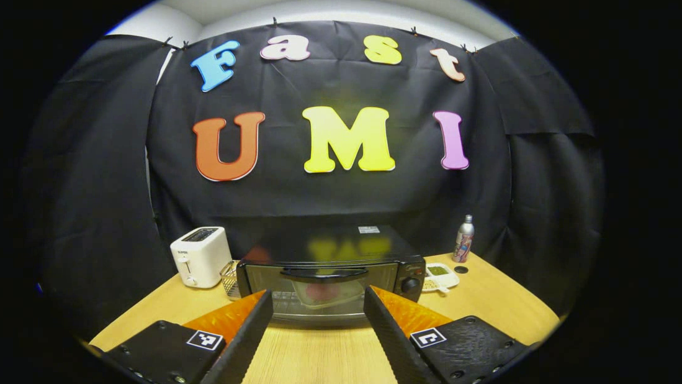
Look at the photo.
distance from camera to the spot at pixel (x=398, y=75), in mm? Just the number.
754

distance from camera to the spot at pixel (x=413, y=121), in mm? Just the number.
738

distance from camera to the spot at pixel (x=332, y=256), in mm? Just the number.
313

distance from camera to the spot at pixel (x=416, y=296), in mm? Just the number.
282

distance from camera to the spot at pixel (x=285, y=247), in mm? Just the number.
350

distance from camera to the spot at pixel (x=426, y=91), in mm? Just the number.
750

